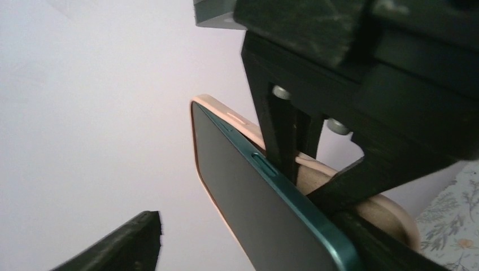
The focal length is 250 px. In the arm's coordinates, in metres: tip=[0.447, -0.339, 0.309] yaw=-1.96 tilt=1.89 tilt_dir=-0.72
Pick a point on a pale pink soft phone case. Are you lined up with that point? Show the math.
Pale pink soft phone case: at (378, 210)
Spot straight below the gripper: (276, 255)
Error right in the image ~ 0.038 m
Error up in the image ~ -0.018 m, ignoring height (the point only appears above the landing spot because of the viewpoint)
Image right, in the arm's axes = (cos(yaw), sin(yaw)) = (cos(-1.96), sin(-1.96)) = (-0.379, -0.925)
Image up, in the arm's axes = (-sin(yaw), cos(yaw)) = (0.925, -0.379)
Move = error right * image right + error up * image up = 0.038 * (-0.379, -0.925) + (-0.018) * (0.925, -0.379) = (-0.031, -0.028) m
Target = tip + move = (0.447, -0.339) + (-0.031, -0.028) = (0.416, -0.367) m
Distance to move = sqrt((-0.031)**2 + (-0.028)**2) = 0.042 m
Lined up (within 0.02 m)? 0.042 >= 0.02, so no
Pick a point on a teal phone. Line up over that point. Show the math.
Teal phone: at (288, 236)
Spot straight below the gripper: (276, 255)
Error right in the image ~ 0.010 m
Error up in the image ~ -0.008 m, ignoring height (the point only appears above the landing spot because of the viewpoint)
Image right, in the arm's axes = (cos(yaw), sin(yaw)) = (cos(-1.96), sin(-1.96)) = (-0.379, -0.925)
Image up, in the arm's axes = (-sin(yaw), cos(yaw)) = (0.925, -0.379)
Move = error right * image right + error up * image up = 0.010 * (-0.379, -0.925) + (-0.008) * (0.925, -0.379) = (-0.011, -0.006) m
Target = tip + move = (0.447, -0.339) + (-0.011, -0.006) = (0.436, -0.345) m
Distance to move = sqrt((-0.011)**2 + (-0.006)**2) = 0.013 m
Lined up before the move (within 0.02 m)? 0.013 < 0.02, so yes
